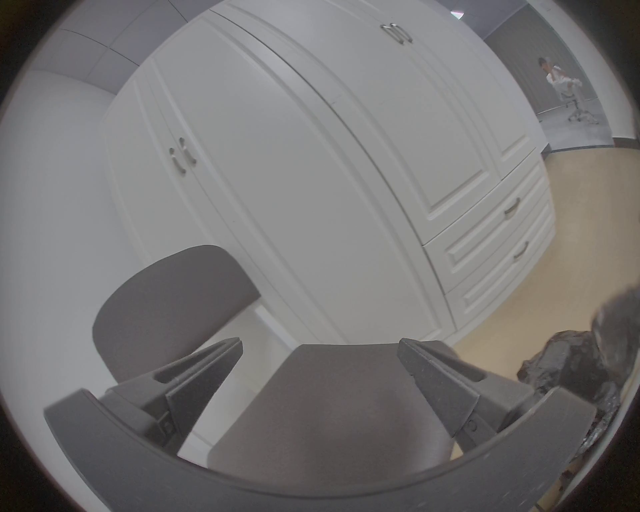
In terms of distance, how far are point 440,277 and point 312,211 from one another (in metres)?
0.412

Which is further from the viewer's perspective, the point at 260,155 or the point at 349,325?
the point at 349,325

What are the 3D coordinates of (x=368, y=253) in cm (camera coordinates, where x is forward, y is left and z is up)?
(43.4, -12.5, 0.7)

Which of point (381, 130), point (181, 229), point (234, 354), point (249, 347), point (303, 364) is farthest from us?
point (249, 347)

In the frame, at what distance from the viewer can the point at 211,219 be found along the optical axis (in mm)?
421

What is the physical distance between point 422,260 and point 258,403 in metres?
0.524

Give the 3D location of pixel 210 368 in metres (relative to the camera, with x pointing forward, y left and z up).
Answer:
(0.060, 0.048, -0.049)

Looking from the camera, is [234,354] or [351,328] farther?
[351,328]

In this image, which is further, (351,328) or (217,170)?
(351,328)

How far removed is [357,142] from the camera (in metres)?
0.374

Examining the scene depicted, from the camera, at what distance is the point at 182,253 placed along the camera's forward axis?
0.336 m

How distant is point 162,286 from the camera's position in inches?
10.98

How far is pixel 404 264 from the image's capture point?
438mm

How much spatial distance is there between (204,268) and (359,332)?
0.456 m

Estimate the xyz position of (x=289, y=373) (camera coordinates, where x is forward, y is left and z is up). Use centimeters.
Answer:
(32.4, 6.3, -24.9)

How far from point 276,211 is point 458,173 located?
518mm

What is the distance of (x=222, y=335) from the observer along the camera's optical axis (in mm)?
504

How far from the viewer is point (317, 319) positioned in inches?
18.88

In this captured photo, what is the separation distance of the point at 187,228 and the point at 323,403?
1.772ft

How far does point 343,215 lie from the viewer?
0.414 m

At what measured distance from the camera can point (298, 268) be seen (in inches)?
17.56

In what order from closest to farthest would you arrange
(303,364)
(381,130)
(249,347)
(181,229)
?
(303,364), (381,130), (181,229), (249,347)

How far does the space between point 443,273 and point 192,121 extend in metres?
0.866
